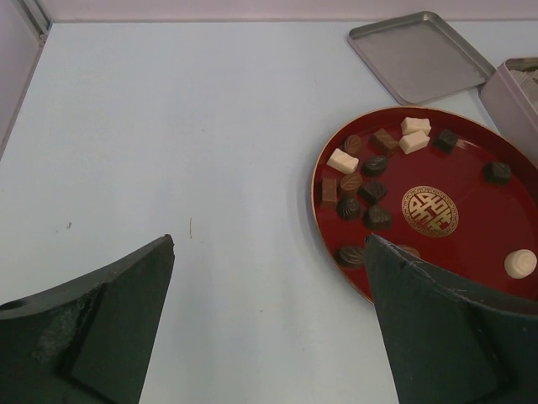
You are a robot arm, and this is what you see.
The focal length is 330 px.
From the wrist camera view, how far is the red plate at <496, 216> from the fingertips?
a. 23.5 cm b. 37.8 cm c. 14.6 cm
b
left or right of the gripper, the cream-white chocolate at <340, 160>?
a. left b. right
b
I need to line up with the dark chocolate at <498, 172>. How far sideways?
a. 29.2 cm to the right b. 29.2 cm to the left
a
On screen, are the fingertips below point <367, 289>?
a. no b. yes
a
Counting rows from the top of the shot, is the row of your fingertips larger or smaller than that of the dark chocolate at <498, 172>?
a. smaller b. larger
b
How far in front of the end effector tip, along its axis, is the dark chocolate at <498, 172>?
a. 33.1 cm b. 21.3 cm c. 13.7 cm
b
